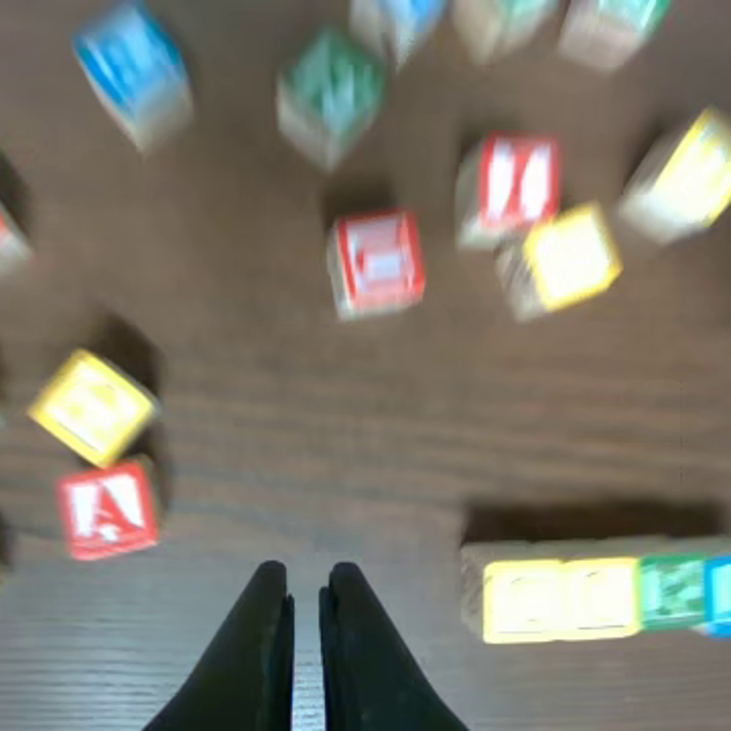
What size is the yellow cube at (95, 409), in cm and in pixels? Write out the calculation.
Actual size ≈ 3.5 cm
Opposite edges: (55, 378), (132, 438)
Size in pixels = √((132 − 55)² + (438 − 378)²) = 98 px
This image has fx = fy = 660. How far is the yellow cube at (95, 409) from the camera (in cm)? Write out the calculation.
Distance from the camera = focal length × actual size ÷ size in pixels = 660 × 3.5 ÷ 98 = 23.6 cm
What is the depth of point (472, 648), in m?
0.276
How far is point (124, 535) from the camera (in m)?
0.234
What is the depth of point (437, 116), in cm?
28.6
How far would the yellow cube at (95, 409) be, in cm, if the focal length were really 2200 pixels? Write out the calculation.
Distance from the camera = focal length × actual size ÷ size in pixels = 2200 × 3.5 ÷ 98 = 78.6 cm
